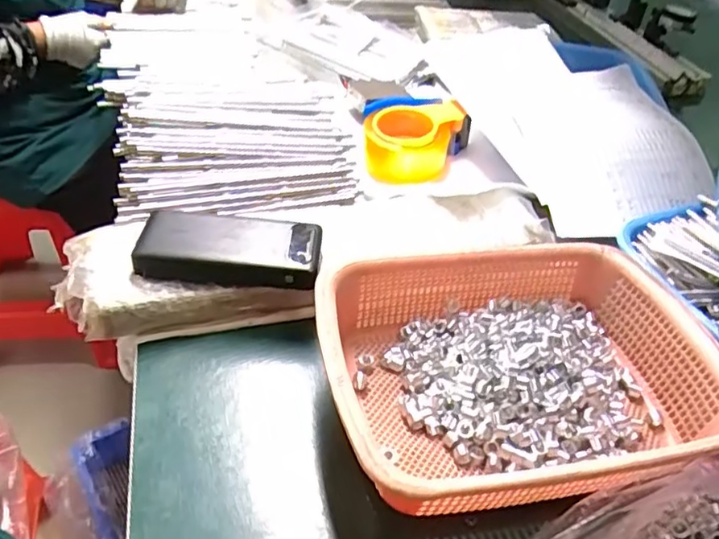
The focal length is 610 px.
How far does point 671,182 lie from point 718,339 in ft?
0.943

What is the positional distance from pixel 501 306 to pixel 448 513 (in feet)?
0.660

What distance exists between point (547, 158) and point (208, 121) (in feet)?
1.287

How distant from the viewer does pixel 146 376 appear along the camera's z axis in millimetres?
484

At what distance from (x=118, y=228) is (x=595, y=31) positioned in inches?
38.56

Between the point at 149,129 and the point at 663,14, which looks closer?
the point at 149,129

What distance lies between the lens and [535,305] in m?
0.546

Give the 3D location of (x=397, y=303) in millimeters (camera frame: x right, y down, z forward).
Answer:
(33, 29, 525)

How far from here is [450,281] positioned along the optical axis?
0.528 m

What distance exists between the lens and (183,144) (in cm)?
63.2

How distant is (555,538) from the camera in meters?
0.395

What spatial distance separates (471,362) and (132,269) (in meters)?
0.288

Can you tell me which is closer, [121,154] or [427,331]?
[427,331]

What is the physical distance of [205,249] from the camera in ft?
1.651

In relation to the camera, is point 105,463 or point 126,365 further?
point 105,463

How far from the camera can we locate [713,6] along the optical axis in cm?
128.5

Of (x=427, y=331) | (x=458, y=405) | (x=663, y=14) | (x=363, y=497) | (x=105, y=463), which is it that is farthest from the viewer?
(x=105, y=463)

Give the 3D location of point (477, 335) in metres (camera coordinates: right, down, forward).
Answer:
(0.099, 0.055, 0.508)

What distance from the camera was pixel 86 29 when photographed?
0.937 meters

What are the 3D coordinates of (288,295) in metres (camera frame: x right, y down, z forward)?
(-0.062, 0.023, 0.533)

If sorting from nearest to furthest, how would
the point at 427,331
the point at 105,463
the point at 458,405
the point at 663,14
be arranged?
the point at 458,405
the point at 427,331
the point at 663,14
the point at 105,463

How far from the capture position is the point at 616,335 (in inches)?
21.34

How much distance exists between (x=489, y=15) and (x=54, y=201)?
2.649 feet
